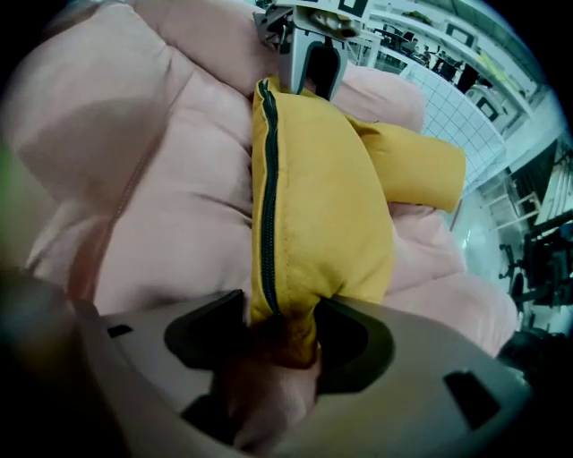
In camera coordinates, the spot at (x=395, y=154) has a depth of 0.183 metres.
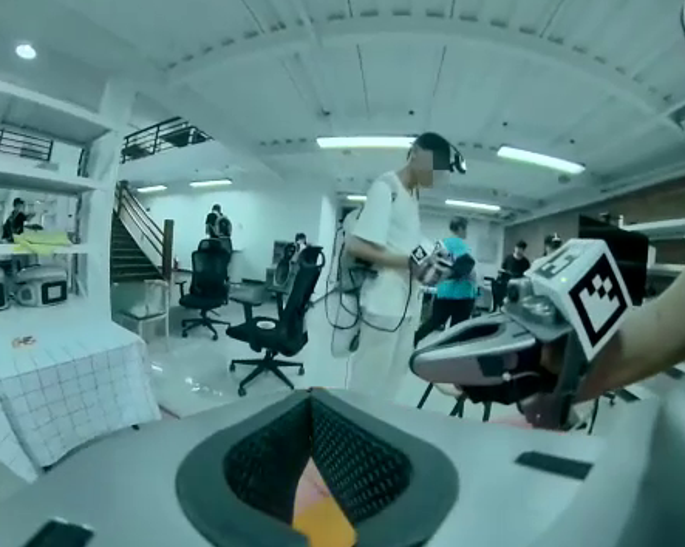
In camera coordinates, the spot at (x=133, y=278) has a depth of 3.199 metres.
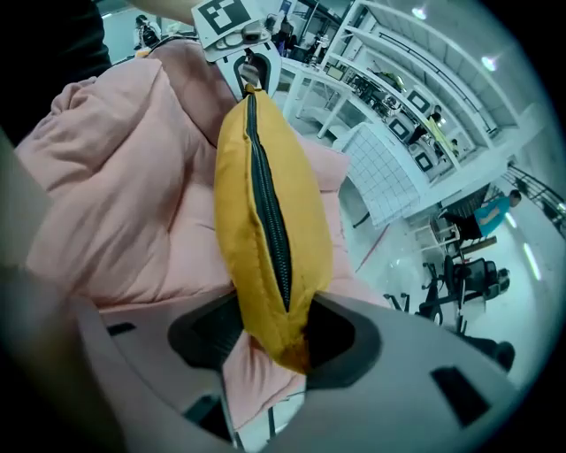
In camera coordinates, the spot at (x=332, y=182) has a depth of 0.492 metres.
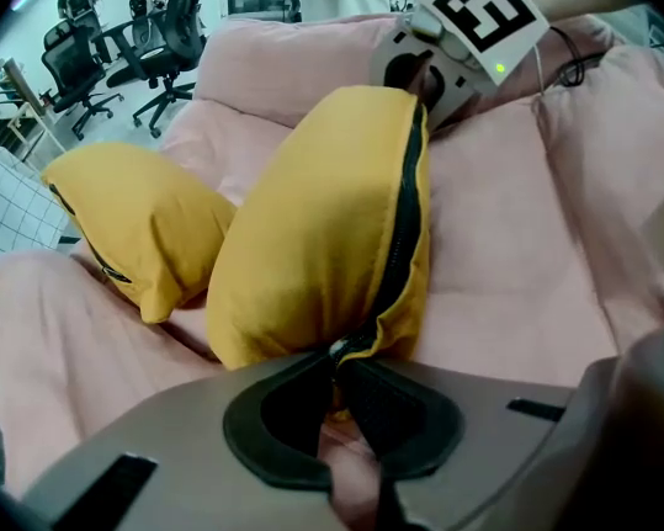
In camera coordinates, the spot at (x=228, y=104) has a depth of 0.250 metres.
